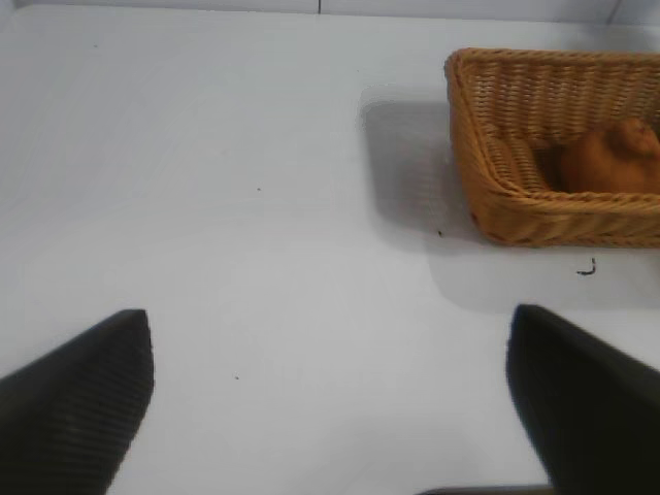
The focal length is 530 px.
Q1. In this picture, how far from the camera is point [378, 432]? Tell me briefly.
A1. Point [378, 432] is at a depth of 0.354 metres.

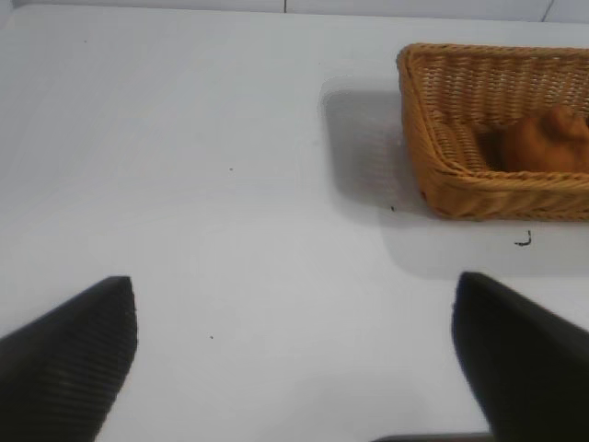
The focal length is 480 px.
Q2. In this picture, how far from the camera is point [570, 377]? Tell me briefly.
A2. Point [570, 377] is at a depth of 0.077 metres.

